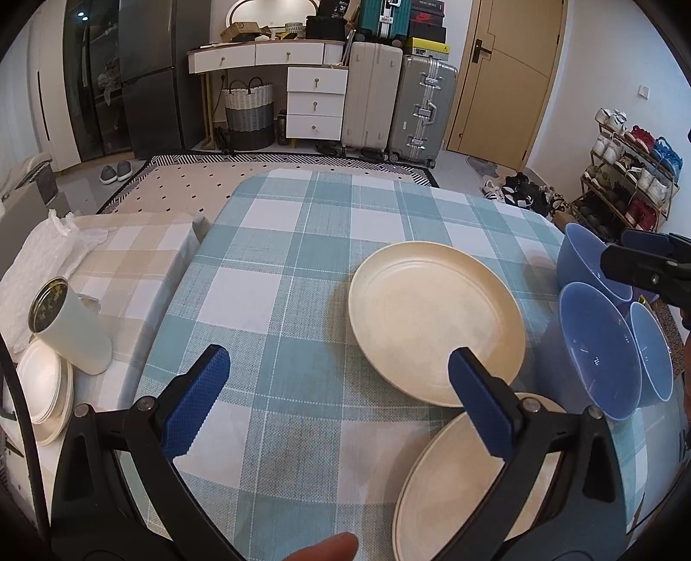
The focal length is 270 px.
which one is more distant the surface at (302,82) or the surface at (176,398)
the surface at (302,82)
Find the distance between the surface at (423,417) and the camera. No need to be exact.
roughly 19 centimeters
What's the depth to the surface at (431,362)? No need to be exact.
roughly 23 centimeters
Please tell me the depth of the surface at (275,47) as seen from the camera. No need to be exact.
roughly 106 centimeters
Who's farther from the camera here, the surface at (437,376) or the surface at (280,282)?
the surface at (280,282)
